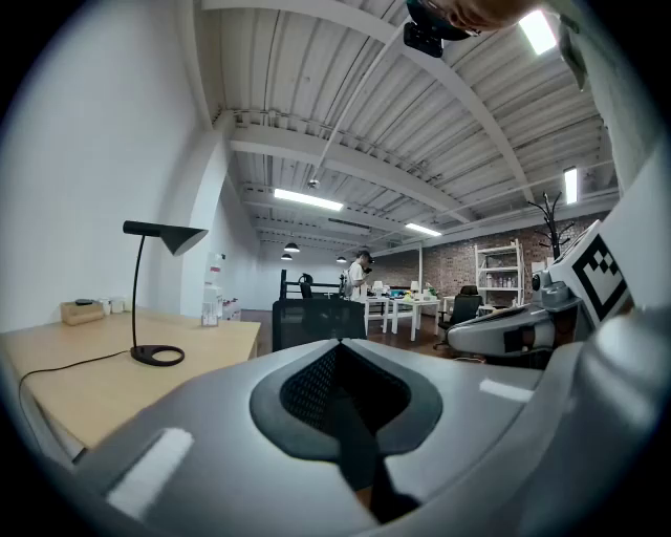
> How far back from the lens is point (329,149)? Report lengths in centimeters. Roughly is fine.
186
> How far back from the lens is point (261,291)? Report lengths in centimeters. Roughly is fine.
472
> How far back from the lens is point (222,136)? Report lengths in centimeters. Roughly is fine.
123
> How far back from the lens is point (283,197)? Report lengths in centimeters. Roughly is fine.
243
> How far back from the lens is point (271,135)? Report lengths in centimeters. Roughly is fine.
158
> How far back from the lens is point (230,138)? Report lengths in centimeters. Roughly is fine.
141
